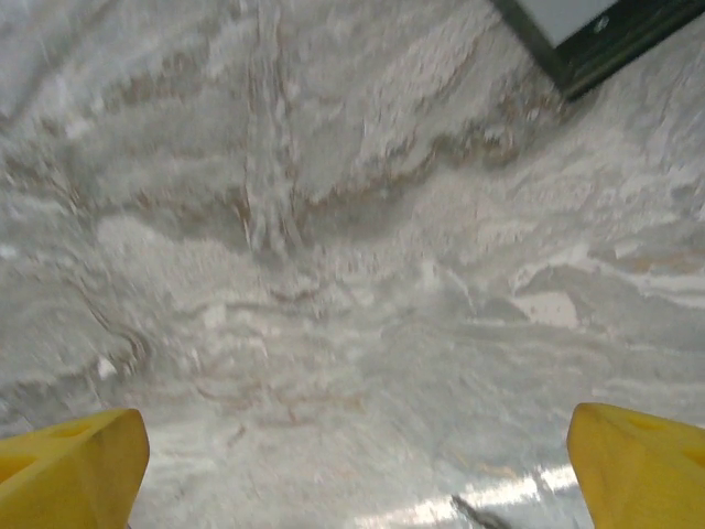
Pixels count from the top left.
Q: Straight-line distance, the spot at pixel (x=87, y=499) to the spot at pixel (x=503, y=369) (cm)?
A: 22.1 centimeters or so.
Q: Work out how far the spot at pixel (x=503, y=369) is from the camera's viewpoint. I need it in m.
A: 0.250 meters or so.
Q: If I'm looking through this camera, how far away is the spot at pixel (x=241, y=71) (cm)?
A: The depth is 32.2 centimeters.
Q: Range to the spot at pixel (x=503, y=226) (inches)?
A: About 9.8 inches from the camera.
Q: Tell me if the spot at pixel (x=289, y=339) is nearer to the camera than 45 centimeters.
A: yep
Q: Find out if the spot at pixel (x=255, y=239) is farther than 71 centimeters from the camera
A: nope
